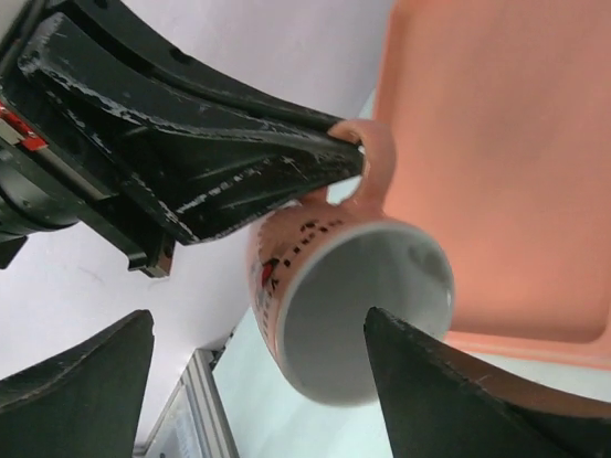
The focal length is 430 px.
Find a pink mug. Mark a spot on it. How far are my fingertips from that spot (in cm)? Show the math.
Where the fingertips would meet: pixel (259, 316), depth ≈ 14.9 cm
Pink mug: pixel (371, 264), depth ≈ 16.1 cm
Forward = object depth - fingertip depth = 16.1 - 14.9 = 1.2 cm
Right of the fingertips ≈ 4.2 cm
Down from the fingertips ≈ -1.8 cm
Straight-line distance = sqrt(forward^2 + right^2 + down^2) = sqrt(1.2^2 + 4.2^2 + (-1.8)^2) = 4.7 cm
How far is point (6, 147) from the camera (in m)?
0.14
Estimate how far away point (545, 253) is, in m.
0.29
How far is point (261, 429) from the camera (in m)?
0.55
